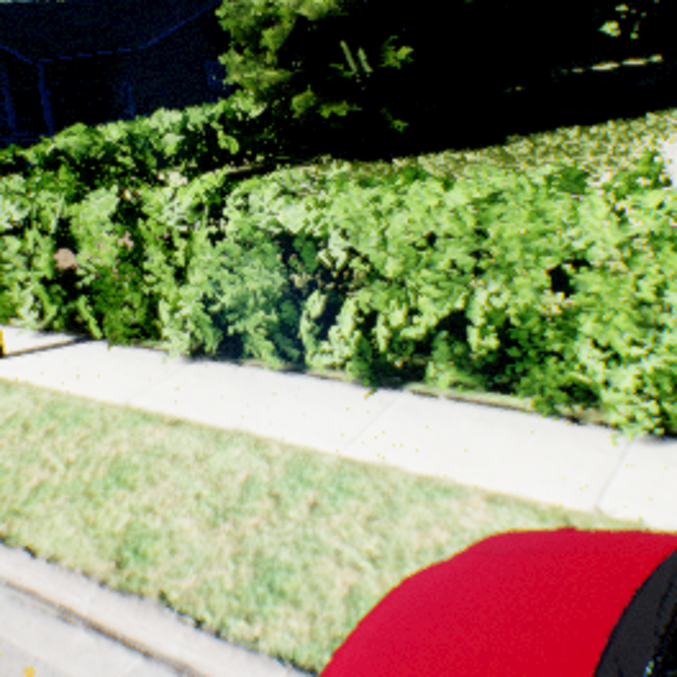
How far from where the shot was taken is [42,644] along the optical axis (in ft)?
16.0

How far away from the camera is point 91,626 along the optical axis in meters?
4.99

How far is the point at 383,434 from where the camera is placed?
6666mm

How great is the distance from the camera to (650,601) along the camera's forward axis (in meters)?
3.19

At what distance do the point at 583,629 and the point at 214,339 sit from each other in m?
5.50

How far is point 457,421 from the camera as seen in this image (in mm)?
6774

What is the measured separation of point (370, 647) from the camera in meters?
3.33

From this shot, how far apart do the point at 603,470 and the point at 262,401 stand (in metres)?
2.76

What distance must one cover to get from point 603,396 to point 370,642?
351 cm

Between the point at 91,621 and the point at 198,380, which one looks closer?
the point at 91,621

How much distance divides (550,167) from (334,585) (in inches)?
153

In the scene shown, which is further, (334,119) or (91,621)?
(334,119)

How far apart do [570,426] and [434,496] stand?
1362 mm

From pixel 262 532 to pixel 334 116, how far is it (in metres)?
16.2

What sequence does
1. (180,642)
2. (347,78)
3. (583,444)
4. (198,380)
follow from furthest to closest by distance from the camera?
1. (347,78)
2. (198,380)
3. (583,444)
4. (180,642)

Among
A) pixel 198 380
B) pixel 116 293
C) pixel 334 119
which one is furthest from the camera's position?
pixel 334 119

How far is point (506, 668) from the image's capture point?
119 inches

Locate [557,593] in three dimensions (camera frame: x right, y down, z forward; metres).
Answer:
(0.74, 0.86, 3.31)

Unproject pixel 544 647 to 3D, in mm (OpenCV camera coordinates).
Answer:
(635, 962, 3071)

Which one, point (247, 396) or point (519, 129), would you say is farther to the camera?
point (519, 129)

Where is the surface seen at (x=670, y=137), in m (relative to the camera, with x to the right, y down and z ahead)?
(6.90, -4.41, 18.16)

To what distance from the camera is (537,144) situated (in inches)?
741

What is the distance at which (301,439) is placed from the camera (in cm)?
667
